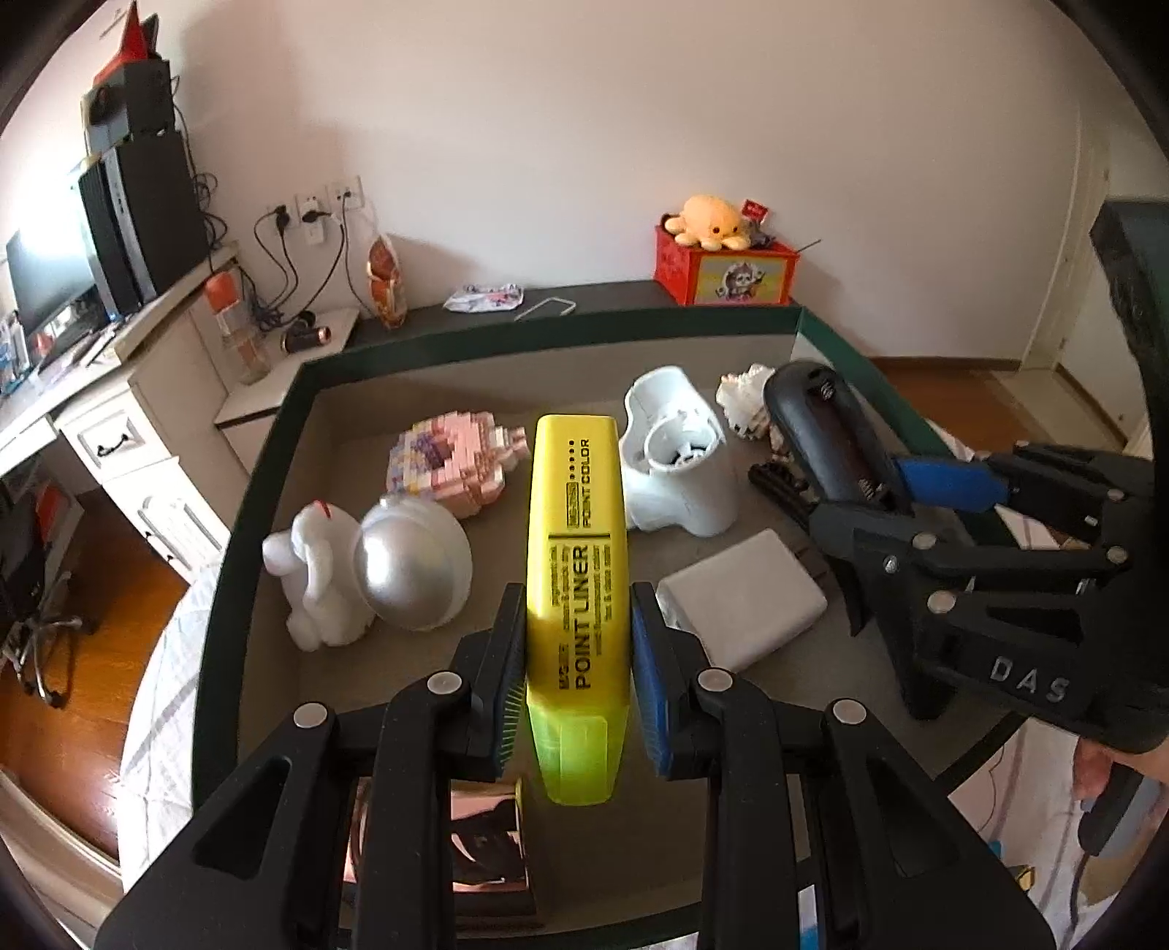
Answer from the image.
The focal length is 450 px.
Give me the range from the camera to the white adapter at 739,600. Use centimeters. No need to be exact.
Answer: 14cm
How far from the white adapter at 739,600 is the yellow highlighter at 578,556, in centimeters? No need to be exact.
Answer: 6cm
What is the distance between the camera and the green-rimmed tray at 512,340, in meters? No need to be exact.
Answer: 0.21m
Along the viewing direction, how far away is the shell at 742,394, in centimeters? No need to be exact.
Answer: 21cm
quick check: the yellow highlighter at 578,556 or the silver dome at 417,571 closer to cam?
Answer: The yellow highlighter
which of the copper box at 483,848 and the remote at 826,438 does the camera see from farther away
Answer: The remote
